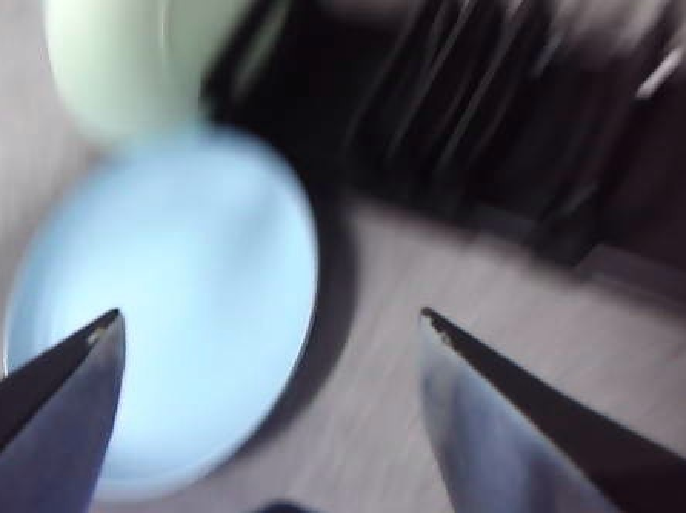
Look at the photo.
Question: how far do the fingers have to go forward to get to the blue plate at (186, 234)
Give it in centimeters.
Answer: around 26.2 centimeters

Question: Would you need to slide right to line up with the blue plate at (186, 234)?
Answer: no

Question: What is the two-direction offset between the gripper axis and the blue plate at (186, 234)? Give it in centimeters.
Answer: 5.0 centimeters to the left and 10.0 centimeters down

